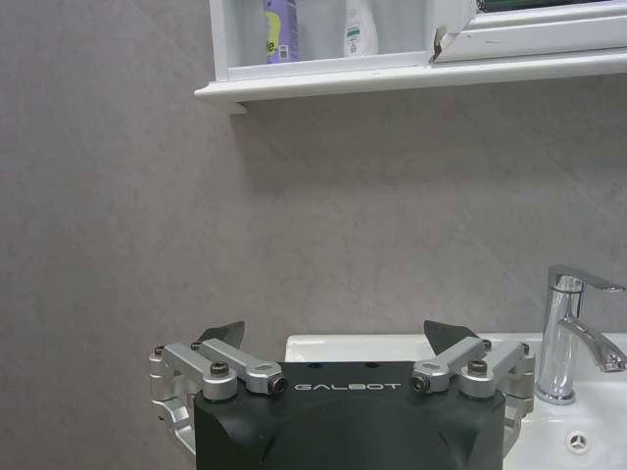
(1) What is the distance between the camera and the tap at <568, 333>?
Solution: 504 mm
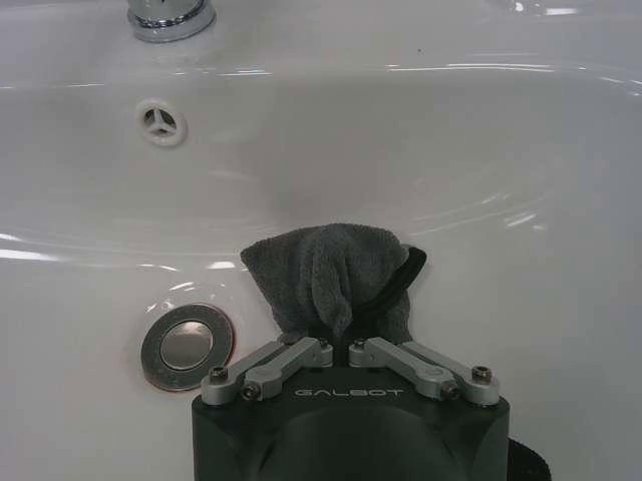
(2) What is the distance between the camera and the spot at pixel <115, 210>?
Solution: 252 mm
